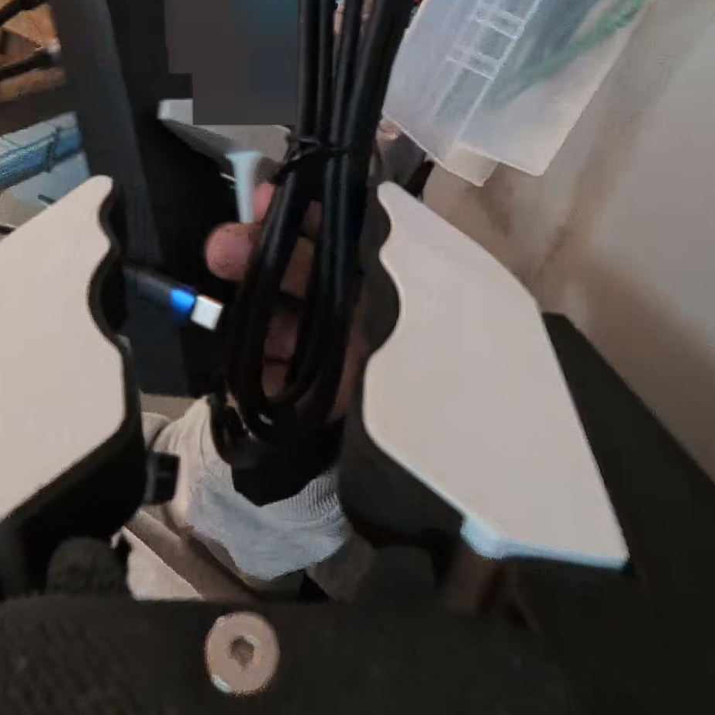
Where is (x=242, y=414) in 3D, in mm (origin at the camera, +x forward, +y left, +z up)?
(147, 28, -11)

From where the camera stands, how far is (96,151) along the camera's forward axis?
164mm

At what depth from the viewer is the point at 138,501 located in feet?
0.270

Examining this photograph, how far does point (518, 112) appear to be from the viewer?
1.115 feet

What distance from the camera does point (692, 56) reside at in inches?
10.04

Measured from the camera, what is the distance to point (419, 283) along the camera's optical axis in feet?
0.333

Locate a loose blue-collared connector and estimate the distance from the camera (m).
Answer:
(181, 303), 0.165 m

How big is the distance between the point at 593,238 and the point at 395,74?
0.137m

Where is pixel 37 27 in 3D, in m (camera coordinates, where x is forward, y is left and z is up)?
(1.778, 1.078, 1.117)

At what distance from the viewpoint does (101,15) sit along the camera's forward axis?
14.4cm

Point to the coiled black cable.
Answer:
(317, 161)

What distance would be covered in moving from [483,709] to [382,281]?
62 mm

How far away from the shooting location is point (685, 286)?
0.201 meters

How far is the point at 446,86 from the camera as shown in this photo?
32.8 cm
